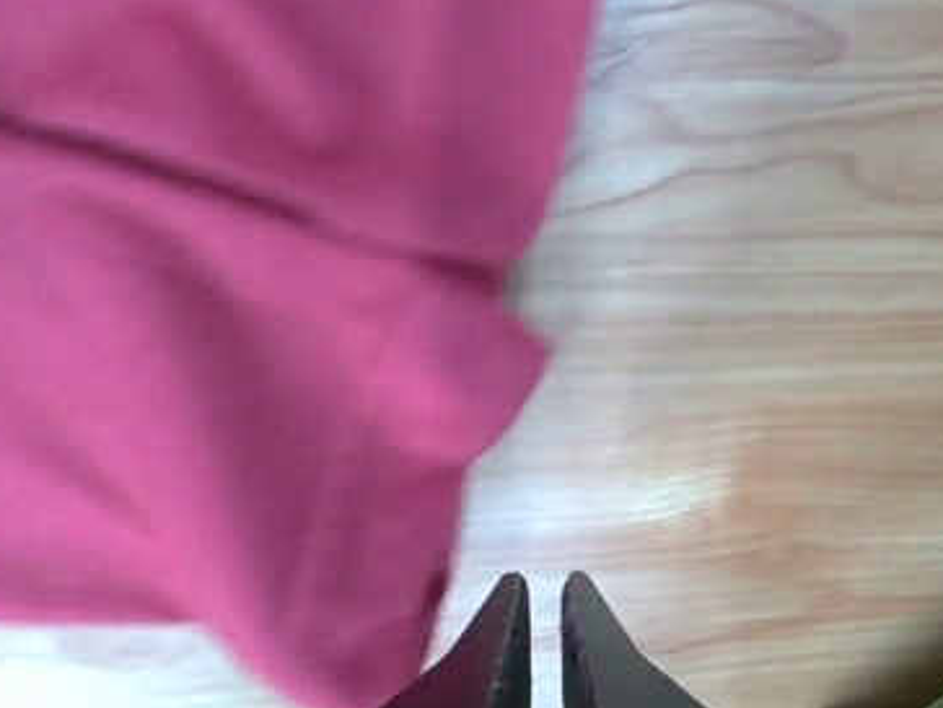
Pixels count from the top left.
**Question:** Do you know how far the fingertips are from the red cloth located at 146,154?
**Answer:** 0.082 m

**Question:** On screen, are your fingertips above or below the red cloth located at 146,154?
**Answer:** below

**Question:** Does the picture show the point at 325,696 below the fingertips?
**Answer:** yes

